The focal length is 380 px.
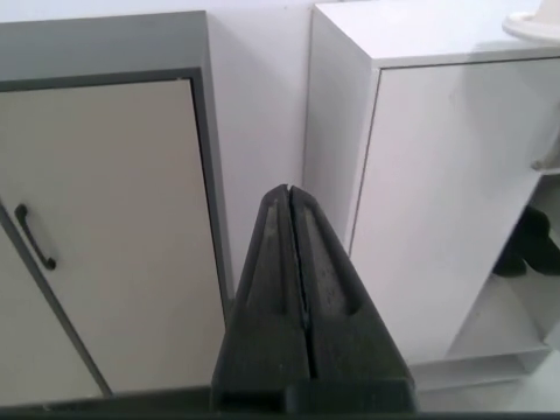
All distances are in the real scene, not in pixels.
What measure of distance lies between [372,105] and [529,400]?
79.5cm

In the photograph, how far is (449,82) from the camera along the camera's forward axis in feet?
1.255

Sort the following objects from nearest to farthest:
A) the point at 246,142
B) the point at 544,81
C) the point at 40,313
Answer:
the point at 544,81
the point at 40,313
the point at 246,142

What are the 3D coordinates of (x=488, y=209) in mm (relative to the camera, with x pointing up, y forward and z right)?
(0, 500, 267)

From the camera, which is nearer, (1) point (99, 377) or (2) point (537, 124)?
(2) point (537, 124)

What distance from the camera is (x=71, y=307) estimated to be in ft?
1.660

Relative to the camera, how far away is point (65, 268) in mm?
461

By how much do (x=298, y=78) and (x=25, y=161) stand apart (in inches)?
16.31

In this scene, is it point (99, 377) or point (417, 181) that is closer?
point (417, 181)

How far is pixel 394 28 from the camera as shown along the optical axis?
17.01 inches

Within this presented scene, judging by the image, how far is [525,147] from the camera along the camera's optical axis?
446 mm

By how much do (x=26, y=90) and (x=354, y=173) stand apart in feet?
1.109

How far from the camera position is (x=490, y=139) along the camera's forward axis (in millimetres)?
432

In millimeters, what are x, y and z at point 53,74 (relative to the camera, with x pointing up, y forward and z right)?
(124, 333, -207)

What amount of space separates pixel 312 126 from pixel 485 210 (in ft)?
0.913

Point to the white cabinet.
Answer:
[434, 186]

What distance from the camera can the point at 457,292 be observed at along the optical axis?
606mm

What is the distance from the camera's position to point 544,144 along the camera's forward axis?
1.470ft
